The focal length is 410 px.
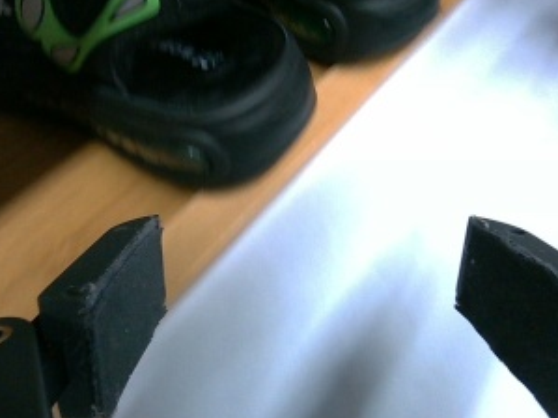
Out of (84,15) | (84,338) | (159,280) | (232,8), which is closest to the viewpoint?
(84,338)

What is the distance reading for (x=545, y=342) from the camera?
0.233 feet

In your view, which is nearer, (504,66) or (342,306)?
(342,306)

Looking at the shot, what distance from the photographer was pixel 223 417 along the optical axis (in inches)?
4.74

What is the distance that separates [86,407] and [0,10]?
13.8cm

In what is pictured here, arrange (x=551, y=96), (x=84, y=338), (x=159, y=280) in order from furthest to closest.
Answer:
(x=551, y=96) → (x=159, y=280) → (x=84, y=338)

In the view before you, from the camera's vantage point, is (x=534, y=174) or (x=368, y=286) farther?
(x=534, y=174)

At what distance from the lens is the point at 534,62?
19.4 cm

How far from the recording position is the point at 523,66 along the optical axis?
0.19m

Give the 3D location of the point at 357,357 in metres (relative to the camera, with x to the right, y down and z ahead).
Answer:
(0.025, 0.047, 0.129)

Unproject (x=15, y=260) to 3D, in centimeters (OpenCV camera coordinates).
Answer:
(-9.1, 1.8, 13.9)

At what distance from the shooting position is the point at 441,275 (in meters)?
0.14

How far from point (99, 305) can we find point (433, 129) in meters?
0.15

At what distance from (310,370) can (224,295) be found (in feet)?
0.12

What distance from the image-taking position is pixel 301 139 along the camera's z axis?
0.16m

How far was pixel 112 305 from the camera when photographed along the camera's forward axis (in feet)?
0.23

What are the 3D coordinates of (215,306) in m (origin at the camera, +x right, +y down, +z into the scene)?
(-0.021, 0.033, 0.136)

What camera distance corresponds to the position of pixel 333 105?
0.17 m

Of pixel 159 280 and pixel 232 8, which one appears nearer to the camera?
pixel 159 280

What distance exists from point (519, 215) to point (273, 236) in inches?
3.69

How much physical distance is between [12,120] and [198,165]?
92 millimetres

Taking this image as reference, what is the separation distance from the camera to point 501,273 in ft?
0.27

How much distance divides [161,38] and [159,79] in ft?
0.05
